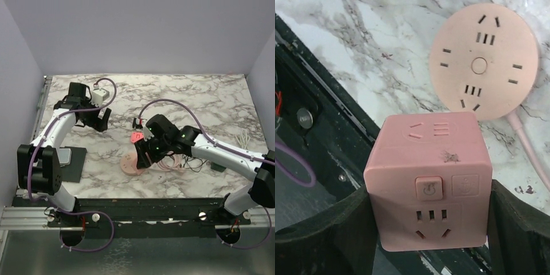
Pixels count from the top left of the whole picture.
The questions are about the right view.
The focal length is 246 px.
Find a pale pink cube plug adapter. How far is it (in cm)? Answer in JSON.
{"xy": [431, 162], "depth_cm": 11.0}
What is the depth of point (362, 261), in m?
0.104
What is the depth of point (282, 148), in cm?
39.0
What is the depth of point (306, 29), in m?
0.314
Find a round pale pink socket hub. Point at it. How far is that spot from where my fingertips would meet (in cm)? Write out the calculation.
Where the fingertips would meet: at (438, 183), depth ≈ 14.9 cm
Round pale pink socket hub: at (483, 62), depth ≈ 21.7 cm
Ahead = object depth − fingertip depth = 21.7 − 14.9 = 6.8 cm
Right of the fingertips ≈ 3.8 cm
Down from the fingertips ≈ -9.9 cm
Straight-line distance = √(ahead² + right² + down²) = √(6.8² + 3.8² + (-9.9)²) = 12.6 cm
